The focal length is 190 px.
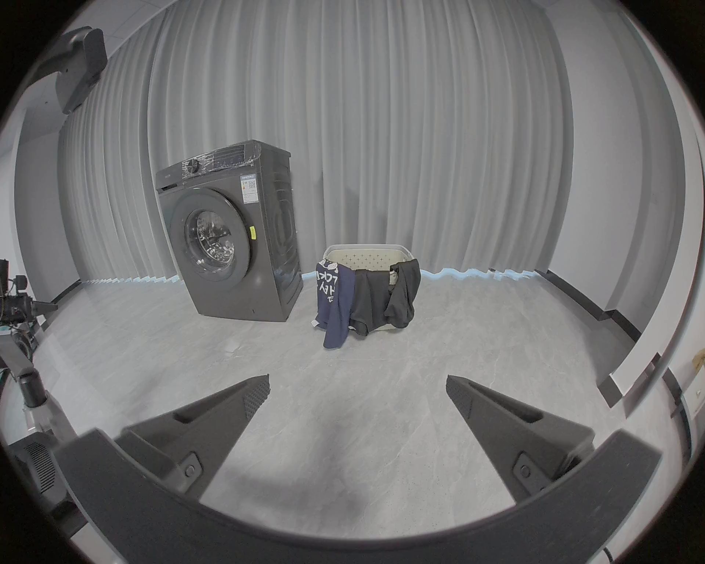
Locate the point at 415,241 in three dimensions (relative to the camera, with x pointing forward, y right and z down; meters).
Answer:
(1.291, 0.438, -0.284)

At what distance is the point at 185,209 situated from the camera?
0.673 metres

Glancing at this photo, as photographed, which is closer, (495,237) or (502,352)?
(502,352)

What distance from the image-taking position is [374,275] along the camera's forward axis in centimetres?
74.3

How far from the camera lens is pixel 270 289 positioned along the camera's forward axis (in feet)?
2.797

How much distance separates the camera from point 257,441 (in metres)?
0.451

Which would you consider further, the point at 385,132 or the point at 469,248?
the point at 469,248

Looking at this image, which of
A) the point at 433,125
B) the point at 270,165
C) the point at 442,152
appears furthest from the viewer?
the point at 442,152

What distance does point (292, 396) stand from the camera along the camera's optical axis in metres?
0.610

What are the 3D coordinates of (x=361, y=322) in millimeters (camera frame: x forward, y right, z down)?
(778, 36, 166)

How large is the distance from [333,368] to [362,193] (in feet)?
3.250

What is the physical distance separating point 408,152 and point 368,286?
0.935 metres

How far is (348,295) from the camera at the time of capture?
0.742m

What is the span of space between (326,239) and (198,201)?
2.592 feet

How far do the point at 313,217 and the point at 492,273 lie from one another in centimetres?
156.2

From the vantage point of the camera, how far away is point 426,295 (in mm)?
1181

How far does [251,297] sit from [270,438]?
634mm

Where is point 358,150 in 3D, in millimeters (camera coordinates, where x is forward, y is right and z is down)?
(1009, 35, -788)

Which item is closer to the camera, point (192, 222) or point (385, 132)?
point (192, 222)

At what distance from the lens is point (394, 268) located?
0.734 meters

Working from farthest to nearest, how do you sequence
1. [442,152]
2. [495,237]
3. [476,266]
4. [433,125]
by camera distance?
[476,266], [495,237], [442,152], [433,125]

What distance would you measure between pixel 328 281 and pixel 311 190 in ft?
2.575

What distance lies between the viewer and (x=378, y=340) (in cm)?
85.4
